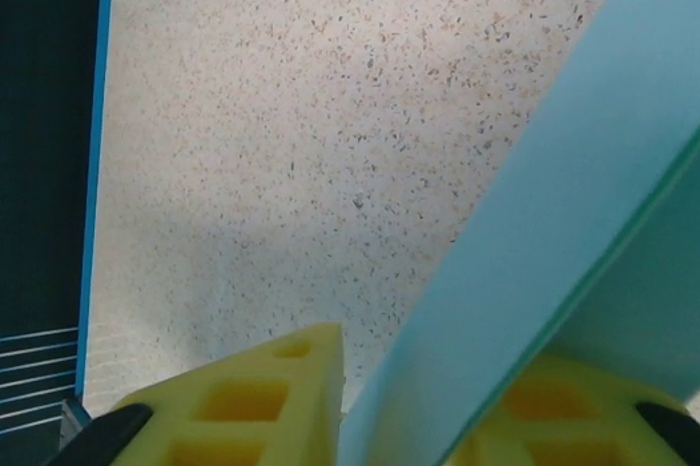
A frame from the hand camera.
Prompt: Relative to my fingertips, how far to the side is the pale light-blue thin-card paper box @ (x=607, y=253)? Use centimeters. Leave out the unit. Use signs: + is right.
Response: 1.9

